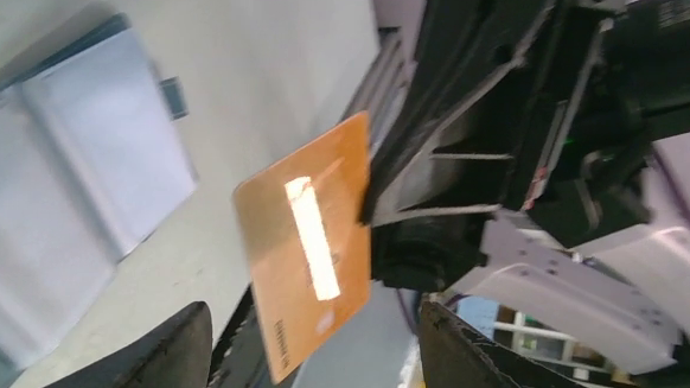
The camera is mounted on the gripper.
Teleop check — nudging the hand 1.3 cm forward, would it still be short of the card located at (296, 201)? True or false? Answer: True.
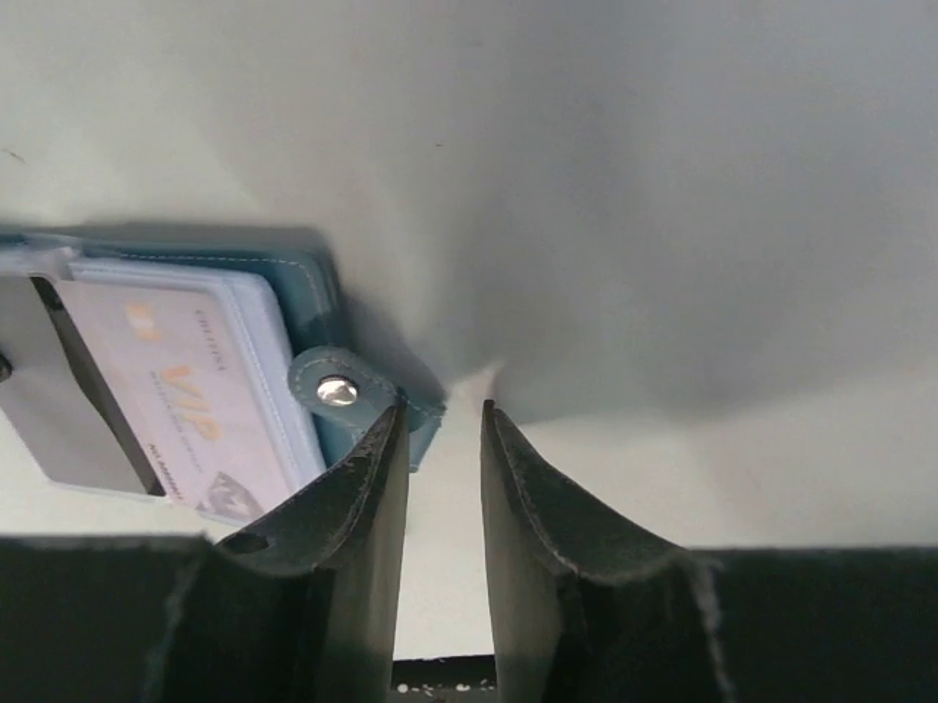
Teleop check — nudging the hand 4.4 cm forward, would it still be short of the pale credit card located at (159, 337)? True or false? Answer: False.
